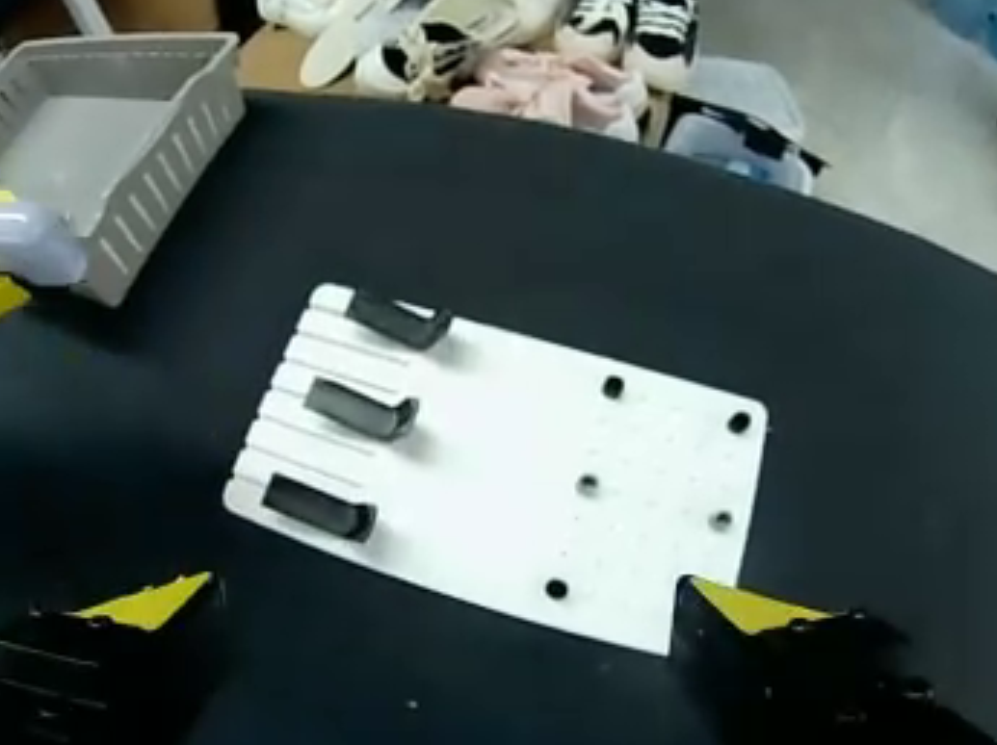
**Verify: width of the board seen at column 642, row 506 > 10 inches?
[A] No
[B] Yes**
[A] No

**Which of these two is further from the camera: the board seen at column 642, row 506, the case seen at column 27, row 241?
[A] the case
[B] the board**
[B] the board

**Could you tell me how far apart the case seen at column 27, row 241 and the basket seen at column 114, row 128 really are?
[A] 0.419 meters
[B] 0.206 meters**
[A] 0.419 meters

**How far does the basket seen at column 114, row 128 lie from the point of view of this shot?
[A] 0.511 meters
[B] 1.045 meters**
[A] 0.511 meters

